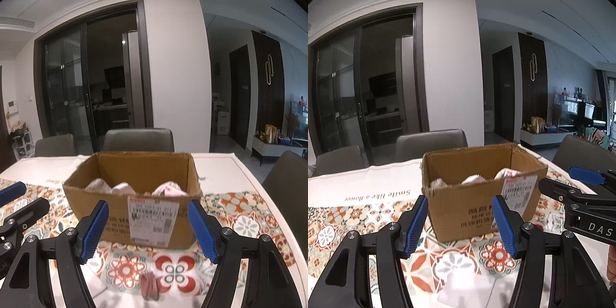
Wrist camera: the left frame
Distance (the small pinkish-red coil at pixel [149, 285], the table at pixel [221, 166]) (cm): 51
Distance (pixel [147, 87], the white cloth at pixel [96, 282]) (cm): 144
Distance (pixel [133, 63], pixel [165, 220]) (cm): 162
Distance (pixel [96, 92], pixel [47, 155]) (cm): 315
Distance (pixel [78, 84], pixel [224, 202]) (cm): 180
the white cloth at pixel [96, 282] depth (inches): 7
